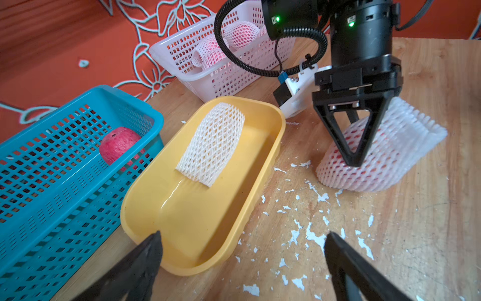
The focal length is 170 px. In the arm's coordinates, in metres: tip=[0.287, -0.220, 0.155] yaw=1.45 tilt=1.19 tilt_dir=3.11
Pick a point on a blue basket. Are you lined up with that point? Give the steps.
Blue basket: pixel (62, 191)
Going straight down, the gripper lands at: (269, 272)
Gap right in the picture ~ -0.402 m
Gap up in the picture ~ 0.134 m
Picture right, in the arm's axes = (cos(yaw), sin(yaw)) = (cos(1.45), sin(1.45)) = (0.121, 0.993)
Picture up, in the arm's axes = (-sin(yaw), cos(yaw)) = (-0.993, 0.121)
Move = gap right * picture right + gap up * picture up = -0.402 * (0.121, 0.993) + 0.134 * (-0.993, 0.121) = (-0.182, -0.383) m
New position = tip + move = (0.287, -0.220) + (-0.182, -0.383) = (0.105, -0.603) m
Length of the move = sqrt((-0.182)**2 + (-0.383)**2) = 0.424 m
Lined up (within 0.02 m)? 0.424 >= 0.02, so no
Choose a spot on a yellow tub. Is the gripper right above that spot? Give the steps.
Yellow tub: pixel (199, 216)
Going straight down, the gripper lands at: (269, 272)
Gap right in the picture ~ -0.097 m
Gap up in the picture ~ 0.067 m
Picture right, in the arm's axes = (cos(yaw), sin(yaw)) = (cos(1.45), sin(1.45)) = (0.121, 0.993)
Picture up, in the arm's axes = (-sin(yaw), cos(yaw)) = (-0.993, 0.121)
Move = gap right * picture right + gap up * picture up = -0.097 * (0.121, 0.993) + 0.067 * (-0.993, 0.121) = (-0.078, -0.088) m
New position = tip + move = (0.287, -0.220) + (-0.078, -0.088) = (0.209, -0.308) m
Length of the move = sqrt((-0.078)**2 + (-0.088)**2) = 0.118 m
Lined up (within 0.02 m)? 0.118 >= 0.02, so no
